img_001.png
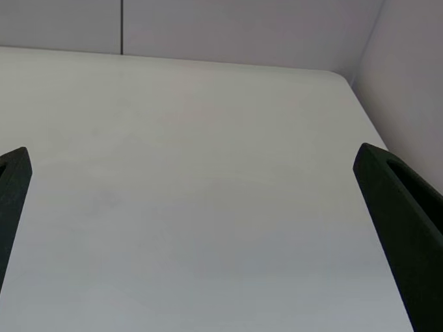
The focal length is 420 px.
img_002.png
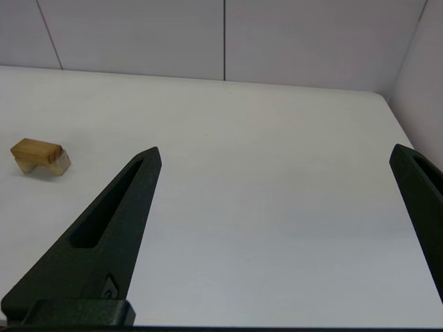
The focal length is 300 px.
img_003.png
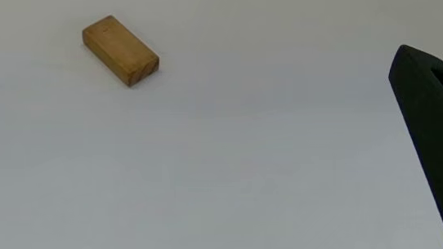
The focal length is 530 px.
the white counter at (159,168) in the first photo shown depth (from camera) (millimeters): 481
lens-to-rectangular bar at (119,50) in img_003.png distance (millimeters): 382
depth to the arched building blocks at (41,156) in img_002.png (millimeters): 435
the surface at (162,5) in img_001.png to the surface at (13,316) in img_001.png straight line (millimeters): 499
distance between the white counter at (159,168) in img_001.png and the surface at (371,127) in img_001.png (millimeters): 317
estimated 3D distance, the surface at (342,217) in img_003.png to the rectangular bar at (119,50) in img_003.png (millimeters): 189
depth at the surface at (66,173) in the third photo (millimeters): 335
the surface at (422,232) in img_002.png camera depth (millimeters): 95
